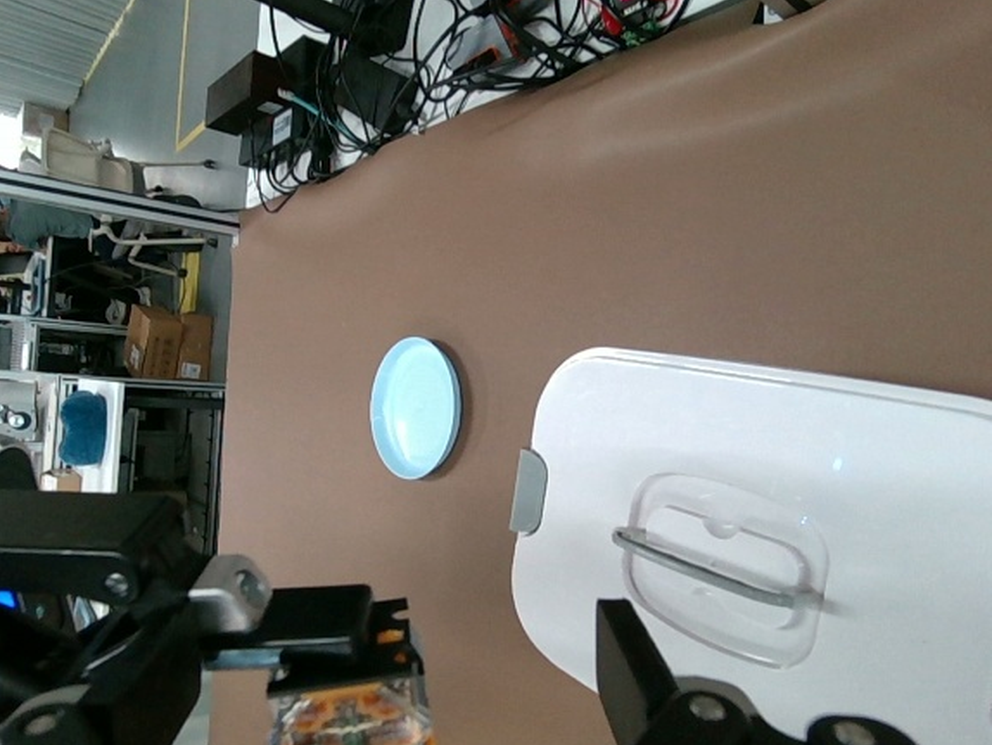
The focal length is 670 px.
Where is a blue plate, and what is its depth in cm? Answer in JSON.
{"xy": [417, 396], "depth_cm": 88.0}
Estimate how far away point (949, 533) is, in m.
0.311
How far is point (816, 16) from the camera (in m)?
0.515
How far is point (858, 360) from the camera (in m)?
0.482
